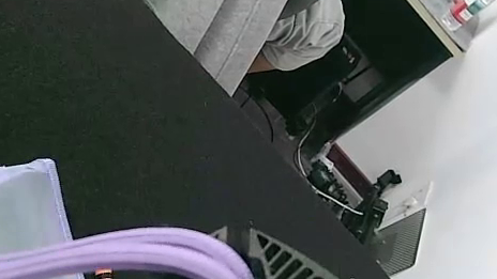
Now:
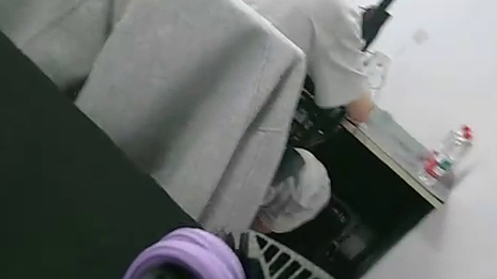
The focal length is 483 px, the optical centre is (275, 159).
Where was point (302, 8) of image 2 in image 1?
out of view
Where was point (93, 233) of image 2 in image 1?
[67, 63]
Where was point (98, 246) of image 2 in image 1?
[73, 79]
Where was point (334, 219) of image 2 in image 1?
[343, 60]
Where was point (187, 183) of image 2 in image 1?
[184, 8]
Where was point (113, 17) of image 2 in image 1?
out of view
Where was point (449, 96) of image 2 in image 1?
out of view
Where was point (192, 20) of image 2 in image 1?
out of view
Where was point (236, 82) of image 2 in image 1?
out of view
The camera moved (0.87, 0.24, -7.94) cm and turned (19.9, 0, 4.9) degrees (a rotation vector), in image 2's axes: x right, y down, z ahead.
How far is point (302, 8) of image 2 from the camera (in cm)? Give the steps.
Same point in image 1: out of view, so can't triangulate
Estimated depth ≈ 82.3 cm
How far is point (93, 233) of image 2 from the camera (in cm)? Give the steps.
Same point in image 1: (67, 63)
Lens distortion: small
Corrected for the turn = (67, 63) rotated by (-19.9, 0, -4.9) degrees = (67, 251)
Shift in x = 67 - 93 = -26 px
Pixels from centre = 67 - 275 = -208 px
Depth = (focal length × move right - pixels from centre × move ahead) / shift = (483 × 0.87 - (-208) × (-7.94)) / (-26) = (420.21 - 1651.52) / (-26) = -1231.31 / (-26) = 47.4 cm
